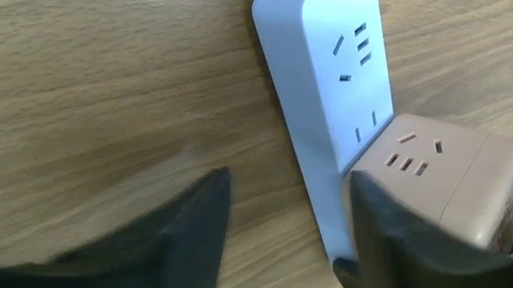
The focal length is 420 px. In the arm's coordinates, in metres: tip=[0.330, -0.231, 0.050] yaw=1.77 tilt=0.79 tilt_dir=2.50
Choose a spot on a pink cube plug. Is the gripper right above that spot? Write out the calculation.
Pink cube plug: at (452, 179)
Spot straight below the gripper: (238, 142)
Error right in the image ≈ 0.048 m
Error up in the image ≈ -0.003 m
Image right, in the arm's axes = (cos(yaw), sin(yaw)) = (cos(1.77), sin(1.77)) = (-0.198, 0.980)
Image up, in the arm's axes = (-sin(yaw), cos(yaw)) = (-0.980, -0.198)
Move = error right × image right + error up × image up = 0.048 × (-0.198, 0.980) + (-0.003) × (-0.980, -0.198) = (-0.007, 0.048) m
Goal = tip + move = (0.330, -0.231) + (-0.007, 0.048) = (0.323, -0.183) m
Length of the move = √((-0.007)² + 0.048²) = 0.049 m
Lined up (within 0.02 m)? 0.049 ≥ 0.02, so no
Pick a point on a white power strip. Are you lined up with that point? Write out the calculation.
White power strip: at (330, 74)
Spot straight below the gripper: (238, 142)
Error right in the image ≈ 0.021 m
Error up in the image ≈ 0.033 m
Image right, in the arm's axes = (cos(yaw), sin(yaw)) = (cos(1.77), sin(1.77)) = (-0.198, 0.980)
Image up, in the arm's axes = (-sin(yaw), cos(yaw)) = (-0.980, -0.198)
Move = error right × image right + error up × image up = 0.021 × (-0.198, 0.980) + 0.033 × (-0.980, -0.198) = (-0.036, 0.014) m
Goal = tip + move = (0.330, -0.231) + (-0.036, 0.014) = (0.294, -0.217) m
Length of the move = √((-0.036)² + 0.014²) = 0.039 m
Lined up (within 0.02 m)? 0.039 ≥ 0.02, so no
